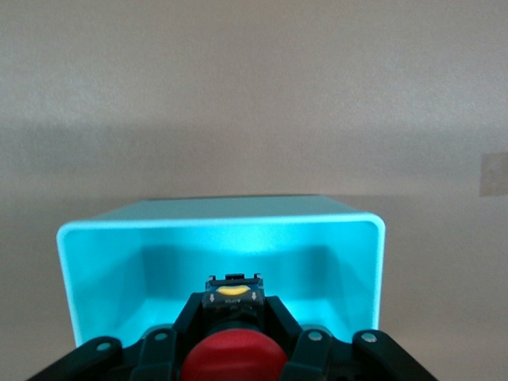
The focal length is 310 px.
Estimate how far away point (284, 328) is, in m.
0.120
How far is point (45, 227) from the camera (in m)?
0.204
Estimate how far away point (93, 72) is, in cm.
18.5
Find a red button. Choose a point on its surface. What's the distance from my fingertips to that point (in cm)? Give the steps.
Where the fingertips would meet: pixel (237, 310), depth ~ 16.4 cm
Red button: pixel (233, 359), depth ~ 10.1 cm
Forward = object depth - fingertip depth = 10.1 - 16.4 = -6.3 cm
Right of the fingertips ~ 0.3 cm
Down from the fingertips ~ -0.8 cm
Distance = sqrt(forward**2 + right**2 + down**2) = sqrt((-6.3)**2 + 0.3**2 + (-0.8)**2) = 6.4 cm
